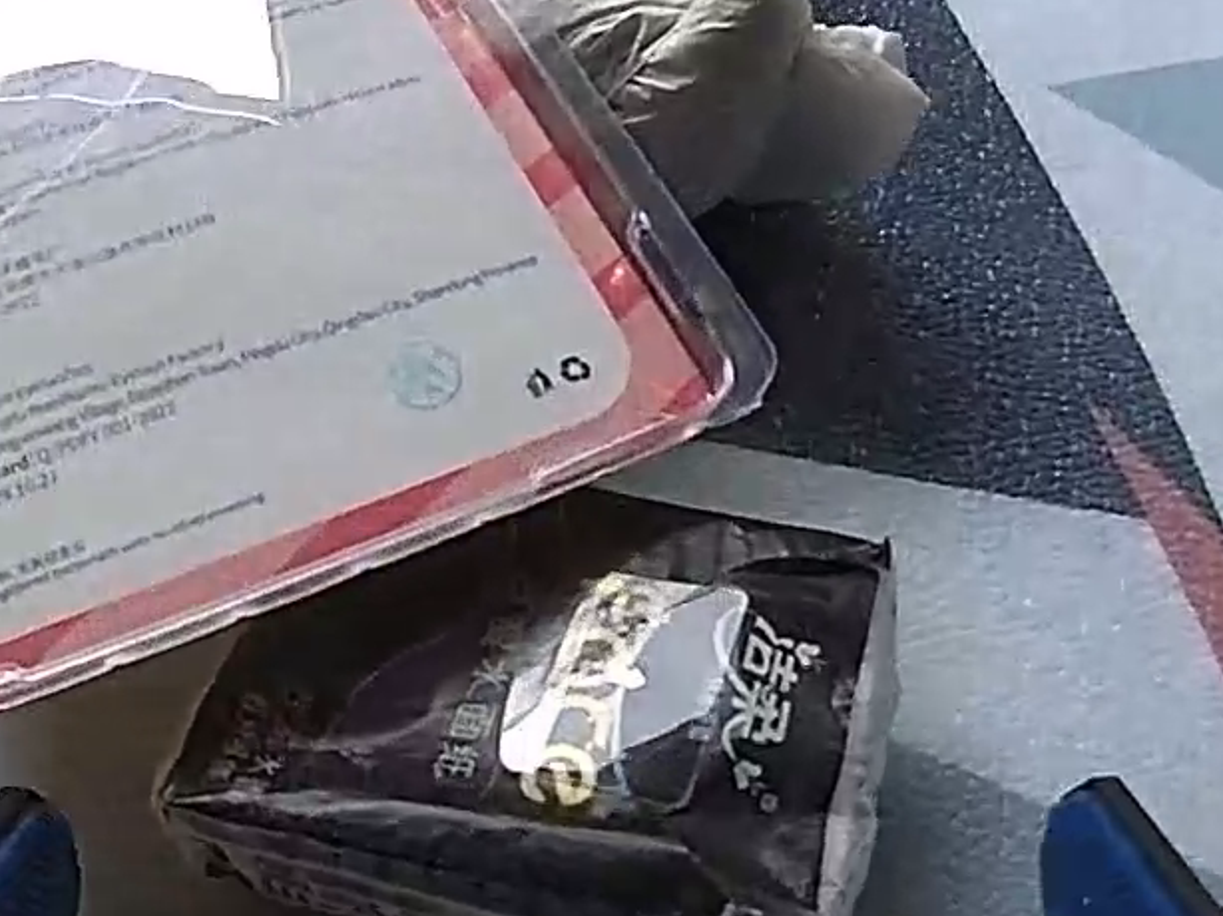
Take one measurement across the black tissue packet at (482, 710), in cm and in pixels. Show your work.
Real span ≈ 6.3 cm
Endpoints: (226, 661), (873, 785)
Apparent span = sqrt((873 - 226)^2 + (785 - 661)^2) = 659 px
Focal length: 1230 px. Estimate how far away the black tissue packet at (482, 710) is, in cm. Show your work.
Distance = focal length * real span / apparent span = 1230 * 6.3 / 659 = 11.8 cm
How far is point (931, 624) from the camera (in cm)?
14.5
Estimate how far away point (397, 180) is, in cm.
13.6
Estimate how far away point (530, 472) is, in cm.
12.0
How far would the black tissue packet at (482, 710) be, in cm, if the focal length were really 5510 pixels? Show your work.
Distance = focal length * real span / apparent span = 5510 * 6.3 / 659 = 52.7 cm
